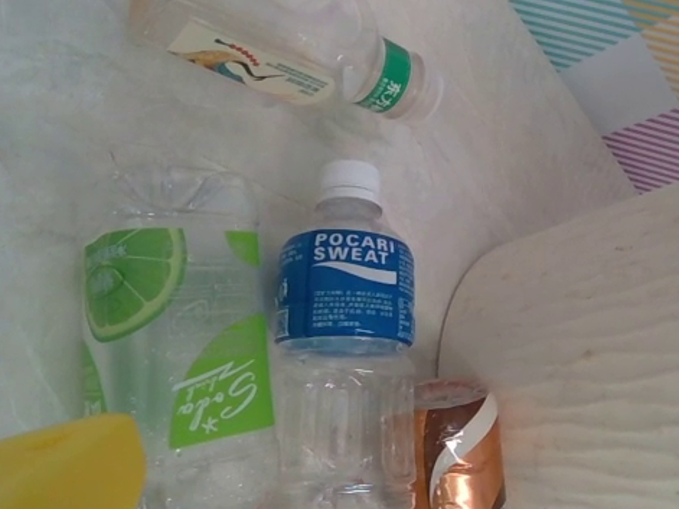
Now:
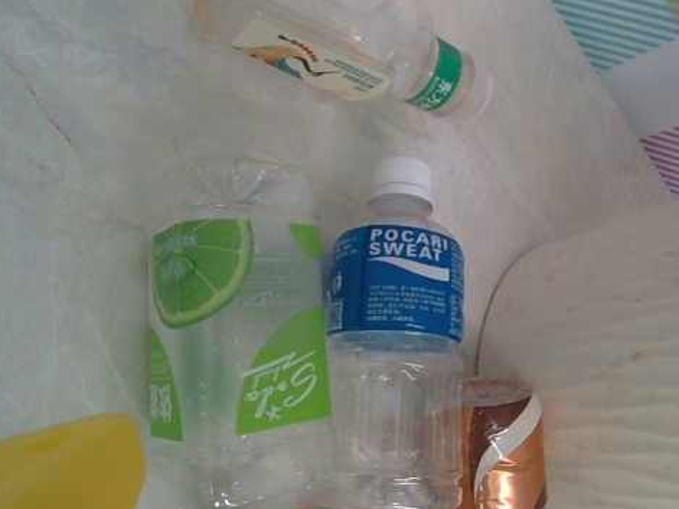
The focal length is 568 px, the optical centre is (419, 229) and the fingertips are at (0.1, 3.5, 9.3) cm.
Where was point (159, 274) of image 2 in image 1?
[89, 287]
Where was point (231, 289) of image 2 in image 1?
[162, 299]
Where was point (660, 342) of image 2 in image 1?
[611, 338]
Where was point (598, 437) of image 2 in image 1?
[554, 435]
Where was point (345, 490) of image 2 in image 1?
[294, 501]
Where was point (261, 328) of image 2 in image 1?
[195, 339]
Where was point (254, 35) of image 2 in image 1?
[190, 40]
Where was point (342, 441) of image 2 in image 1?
[288, 451]
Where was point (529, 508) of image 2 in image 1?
out of view
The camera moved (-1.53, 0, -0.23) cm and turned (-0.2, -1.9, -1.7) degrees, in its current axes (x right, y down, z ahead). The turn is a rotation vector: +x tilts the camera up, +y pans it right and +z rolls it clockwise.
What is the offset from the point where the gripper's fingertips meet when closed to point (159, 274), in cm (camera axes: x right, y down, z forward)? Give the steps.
Match in image 1: (89, 287)
Lens distortion: small
Without the rotation = (89, 287) rotated by (0.2, 1.9, 1.7) degrees = (112, 275)
Shift in x = 112 − 159 = -47 px
Pixels from centre = 112 − 419 = -307 px
Depth = (focal length × move right − pixels from centre × move ahead) / shift = (568 × (-1.53) − (-307) × (-0.23)) / (-47) = (-869.04 − 70.61) / (-47) = -939.65 / (-47) = 20.0 cm
Right of the camera = (x − centre x) × depth / focal length = (159 − 419) × 20.0 / 568 = -9.2 cm
Down from the camera = (y − centre y) × depth / focal length = (274 − 229) × 20.0 / 568 = 1.6 cm
Offset = (right, down, depth) − fingertips = (-9.2, 1.6, 20.0) − (0.1, 3.5, 9.3) = (-9.3, -1.9, 10.7) cm
Between the fingers? no
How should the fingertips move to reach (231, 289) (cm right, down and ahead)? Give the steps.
Match in image 1: (162, 299)
Lens distortion: small
Without the rotation = (162, 299) rotated by (0.2, 1.9, 1.7) degrees = (183, 289)
Shift in x = 183 − 231 = -48 px
Pixels from centre = 183 − 419 = -236 px
Depth = (focal length × move right − pixels from centre × move ahead) / shift = (568 × (-1.53) − (-236) × (-0.23)) / (-48) = (-869.04 − 54.28) / (-48) = -923.32 / (-48) = 19.2 cm
Right of the camera = (x − centre x) × depth / focal length = (231 − 419) × 19.2 / 568 = -6.4 cm
Down from the camera = (y − centre y) × depth / focal length = (289 − 229) × 19.2 / 568 = 2.0 cm
Offset = (right, down, depth) − fingertips = (-6.4, 2.0, 19.2) − (0.1, 3.5, 9.3) = (-6.5, -1.5, 9.9) cm
Between the fingers? no
